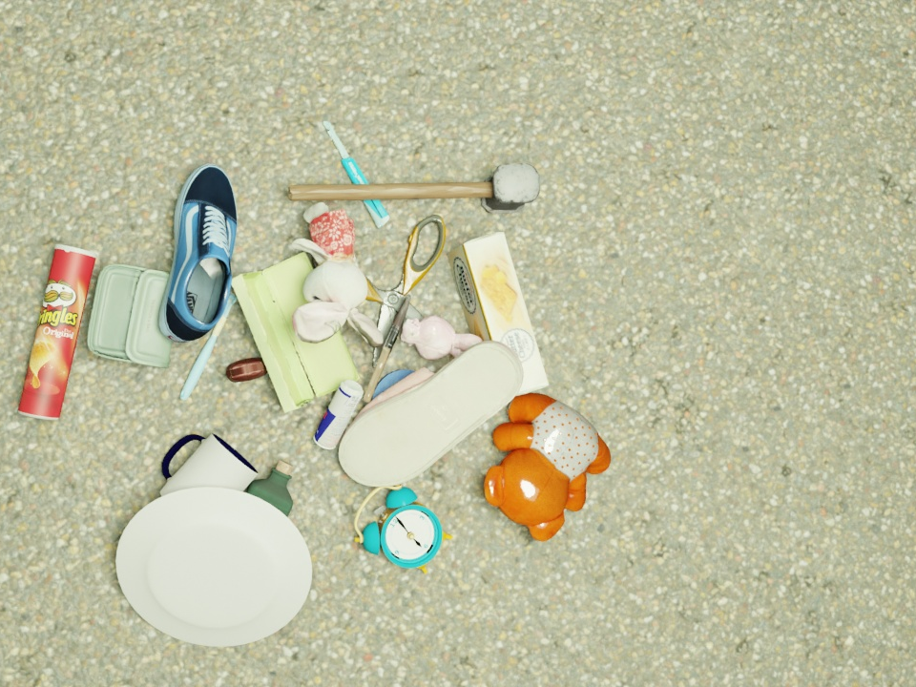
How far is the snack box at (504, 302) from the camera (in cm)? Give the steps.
Opposite edges: (474, 238), (520, 393)
True size parallel to the image plane ≈ 21.3 cm
Size in pixels = √((520 − 474)² + (393 − 238)²) = 162 px
Focal length ≈ 880 px
Distance = focal length × true size ÷ size in pixels = 880 × 21.3 ÷ 162 = 115.7 cm
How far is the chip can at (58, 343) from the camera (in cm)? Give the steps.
Opposite edges: (76, 247), (37, 418)
True size parallel to the image plane ≈ 22.1 cm
Size in pixels = √((76 − 37)² + (418 − 247)²) = 175 px
Distance = focal length × true size ÷ size in pixels = 880 × 22.1 ÷ 175 = 111.1 cm
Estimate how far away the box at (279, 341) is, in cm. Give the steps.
Opposite edges: (269, 267), (322, 396)
True size parallel to the image plane ≈ 18.2 cm
Size in pixels = √((322 − 269)² + (396 − 267)²) = 139 px
Distance = focal length × true size ÷ size in pixels = 880 × 18.2 ÷ 139 = 115.2 cm
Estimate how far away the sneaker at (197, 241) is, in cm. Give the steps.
Opposite edges: (214, 165), (188, 341)
True size parallel to the image plane ≈ 22.0 cm
Size in pixels = √((214 − 188)² + (341 − 165)²) = 178 px
Distance = focal length × true size ÷ size in pixels = 880 × 22.0 ÷ 178 = 108.8 cm
